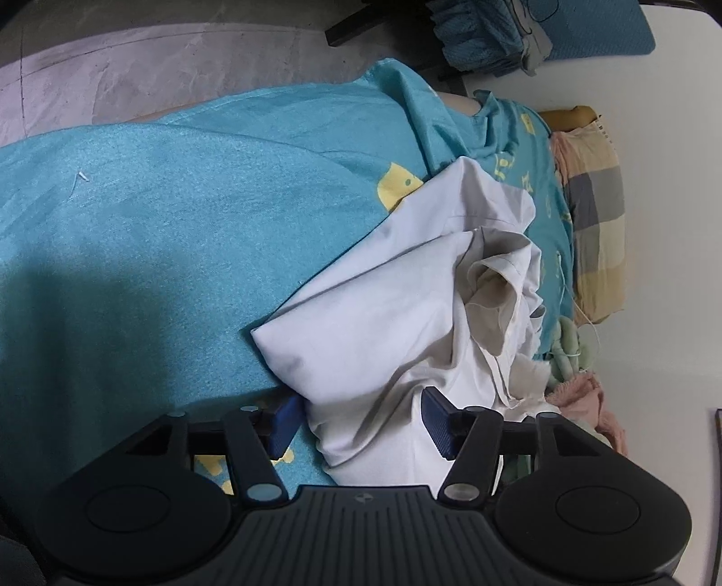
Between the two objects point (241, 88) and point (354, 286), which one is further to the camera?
point (241, 88)

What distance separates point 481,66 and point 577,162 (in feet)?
1.355

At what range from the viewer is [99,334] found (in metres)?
0.099

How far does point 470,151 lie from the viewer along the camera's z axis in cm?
31.8

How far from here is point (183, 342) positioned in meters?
0.126

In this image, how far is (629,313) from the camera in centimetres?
113.4

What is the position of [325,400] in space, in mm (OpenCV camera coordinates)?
(-17, 39, 150)

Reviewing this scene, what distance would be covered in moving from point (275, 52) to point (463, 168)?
2.002ft

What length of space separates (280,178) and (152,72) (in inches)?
21.16

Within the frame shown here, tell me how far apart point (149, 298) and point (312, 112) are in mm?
160

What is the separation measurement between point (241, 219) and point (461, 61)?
38.20 inches

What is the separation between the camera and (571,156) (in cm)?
78.9

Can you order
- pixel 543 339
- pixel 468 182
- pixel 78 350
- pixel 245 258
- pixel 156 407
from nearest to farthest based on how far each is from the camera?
pixel 78 350, pixel 156 407, pixel 245 258, pixel 468 182, pixel 543 339

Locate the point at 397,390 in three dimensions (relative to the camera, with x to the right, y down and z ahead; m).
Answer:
(0.017, 0.038, 0.166)

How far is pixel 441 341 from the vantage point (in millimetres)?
203

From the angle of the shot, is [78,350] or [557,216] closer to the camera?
[78,350]

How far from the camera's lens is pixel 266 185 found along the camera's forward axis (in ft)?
0.483

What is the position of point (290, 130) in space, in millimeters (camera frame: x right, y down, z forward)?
(-44, -111, 179)

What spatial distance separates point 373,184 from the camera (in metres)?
0.209

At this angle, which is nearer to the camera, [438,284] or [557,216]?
[438,284]

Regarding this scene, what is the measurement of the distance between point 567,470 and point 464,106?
471 millimetres

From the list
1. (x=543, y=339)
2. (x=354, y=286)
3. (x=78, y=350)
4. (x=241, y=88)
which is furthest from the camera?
(x=543, y=339)

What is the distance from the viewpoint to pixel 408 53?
91.8 cm
